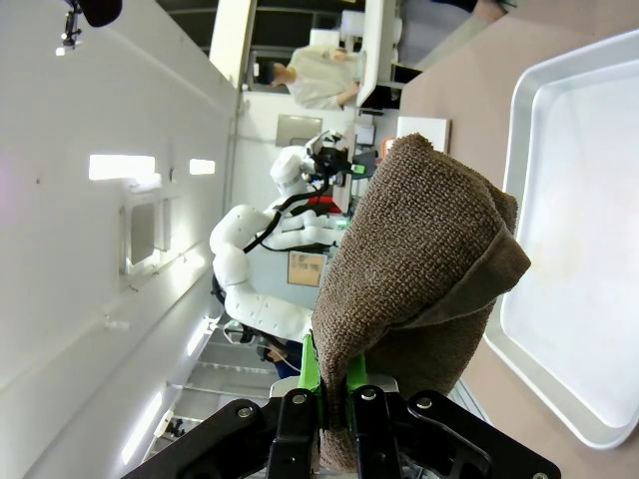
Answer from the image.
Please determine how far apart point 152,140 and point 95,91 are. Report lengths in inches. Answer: The distance is about 40.6 inches.
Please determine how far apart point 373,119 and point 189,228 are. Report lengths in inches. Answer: The distance is about 122.5 inches.
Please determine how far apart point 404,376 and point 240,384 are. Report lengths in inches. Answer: The distance is about 176.4 inches.
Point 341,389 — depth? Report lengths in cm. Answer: 11.2 centimetres.
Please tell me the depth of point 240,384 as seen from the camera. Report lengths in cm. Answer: 418.6 centimetres.
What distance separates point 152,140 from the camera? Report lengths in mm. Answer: Around 3007 millimetres.
